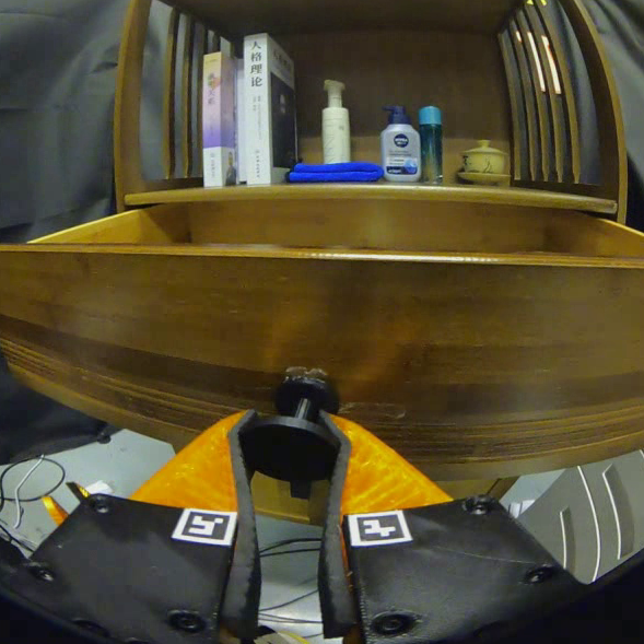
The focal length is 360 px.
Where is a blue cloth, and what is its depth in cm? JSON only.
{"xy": [336, 172], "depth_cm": 48.7}
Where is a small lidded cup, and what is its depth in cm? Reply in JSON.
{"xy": [484, 161], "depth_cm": 47.9}
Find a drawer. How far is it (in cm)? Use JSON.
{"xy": [356, 328], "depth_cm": 13.7}
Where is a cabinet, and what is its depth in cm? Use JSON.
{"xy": [132, 88], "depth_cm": 35.3}
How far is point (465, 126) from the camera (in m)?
0.55
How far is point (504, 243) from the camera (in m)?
0.36
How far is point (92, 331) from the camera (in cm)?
17.2
